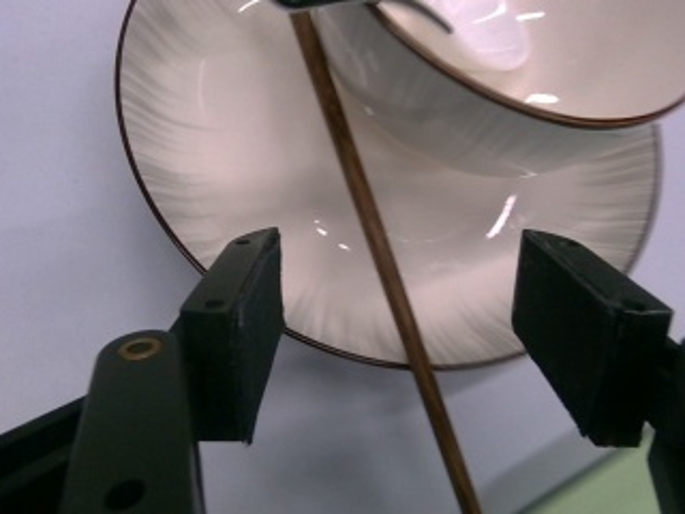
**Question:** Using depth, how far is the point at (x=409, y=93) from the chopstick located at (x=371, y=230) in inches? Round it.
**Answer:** 2 inches

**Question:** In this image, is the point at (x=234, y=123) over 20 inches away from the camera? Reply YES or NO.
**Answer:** NO

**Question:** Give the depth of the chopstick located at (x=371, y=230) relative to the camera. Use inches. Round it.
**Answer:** 6 inches

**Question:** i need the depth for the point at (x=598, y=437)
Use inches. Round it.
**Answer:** 3 inches

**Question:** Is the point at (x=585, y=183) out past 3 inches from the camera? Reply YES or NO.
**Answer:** YES

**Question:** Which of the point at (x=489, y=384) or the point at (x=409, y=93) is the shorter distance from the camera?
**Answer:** the point at (x=409, y=93)

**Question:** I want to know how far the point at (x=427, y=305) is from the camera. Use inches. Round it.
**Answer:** 6 inches

